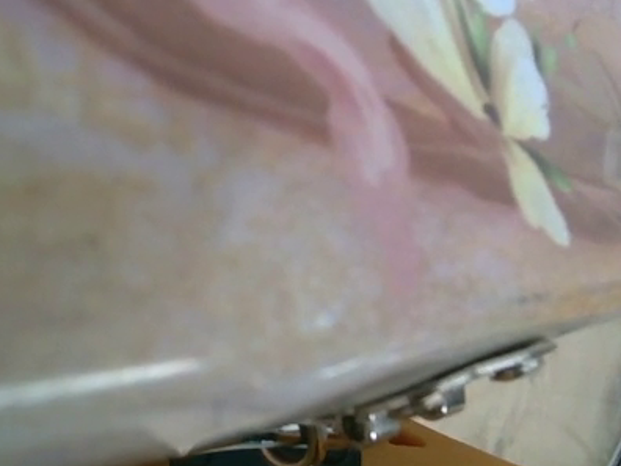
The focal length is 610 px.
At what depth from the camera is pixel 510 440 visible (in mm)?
329

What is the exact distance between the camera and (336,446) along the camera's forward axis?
76 mm

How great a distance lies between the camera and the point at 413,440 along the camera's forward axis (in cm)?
8.2

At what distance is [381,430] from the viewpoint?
0.229 ft

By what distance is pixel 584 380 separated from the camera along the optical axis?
40.7 cm

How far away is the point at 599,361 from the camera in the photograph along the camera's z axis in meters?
0.429
